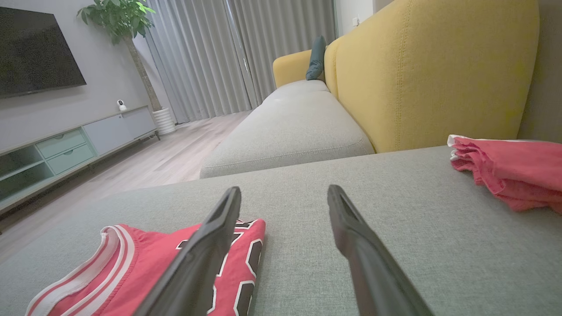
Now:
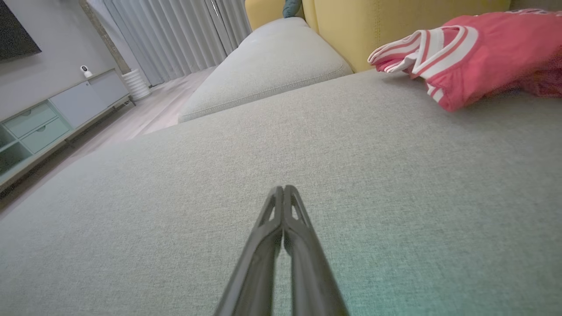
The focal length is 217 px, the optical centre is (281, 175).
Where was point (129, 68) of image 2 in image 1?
[160, 106]
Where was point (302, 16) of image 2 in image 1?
[323, 79]
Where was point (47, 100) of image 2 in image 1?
[81, 127]
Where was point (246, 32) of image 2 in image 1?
[271, 87]
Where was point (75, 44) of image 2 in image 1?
[117, 81]
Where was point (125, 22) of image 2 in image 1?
[165, 67]
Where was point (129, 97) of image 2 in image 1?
[155, 132]
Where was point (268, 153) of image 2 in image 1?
[293, 243]
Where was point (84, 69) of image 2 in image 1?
[120, 103]
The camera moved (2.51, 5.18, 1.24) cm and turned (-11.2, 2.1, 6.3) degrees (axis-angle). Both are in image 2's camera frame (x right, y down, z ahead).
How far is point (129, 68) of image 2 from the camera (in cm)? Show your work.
Same point in image 1: (160, 106)
Lens distortion: small
Without the rotation = (160, 106) rotated by (11.2, -2.1, -6.3) degrees = (129, 70)
Disparity in y = 70 - 68 = 2 px, too small to triangulate
Depth by eye ≈ 302.6 cm
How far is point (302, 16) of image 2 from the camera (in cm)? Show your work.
Same point in image 1: (323, 79)
Lens distortion: small
Without the rotation = (323, 79) rotated by (11.2, -2.1, -6.3) degrees = (305, 19)
Disparity in x = 305 - 302 = 3 px, too small to triangulate
Depth by eye ≈ 207.9 cm
